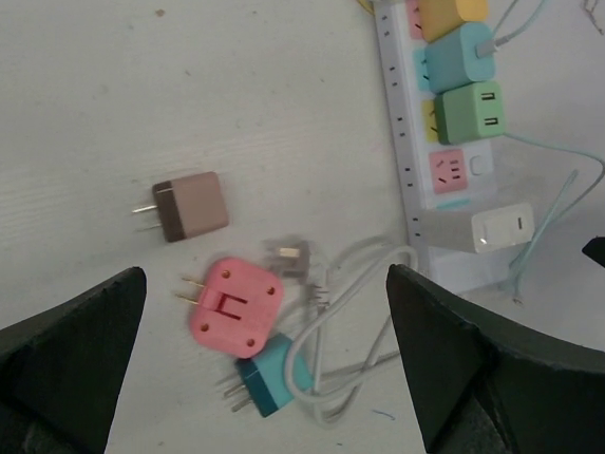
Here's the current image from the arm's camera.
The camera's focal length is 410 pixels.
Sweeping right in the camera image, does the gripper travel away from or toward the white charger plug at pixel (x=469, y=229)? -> toward
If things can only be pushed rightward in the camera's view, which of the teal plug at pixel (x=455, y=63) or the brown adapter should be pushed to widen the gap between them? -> the teal plug
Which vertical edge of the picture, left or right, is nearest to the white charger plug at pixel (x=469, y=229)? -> right
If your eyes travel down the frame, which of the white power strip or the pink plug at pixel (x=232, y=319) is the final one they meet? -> the pink plug
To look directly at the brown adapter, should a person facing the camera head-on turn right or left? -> right
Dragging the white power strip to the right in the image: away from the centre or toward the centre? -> away from the centre
